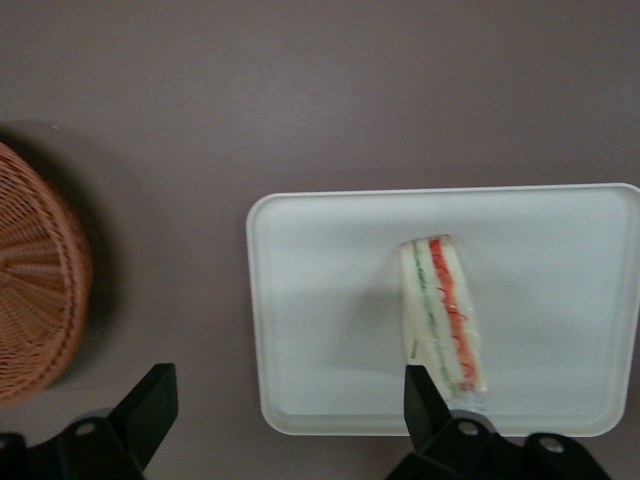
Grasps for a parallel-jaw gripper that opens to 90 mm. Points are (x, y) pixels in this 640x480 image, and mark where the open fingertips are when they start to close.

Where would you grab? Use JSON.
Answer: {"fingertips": [[414, 360], [489, 357]]}

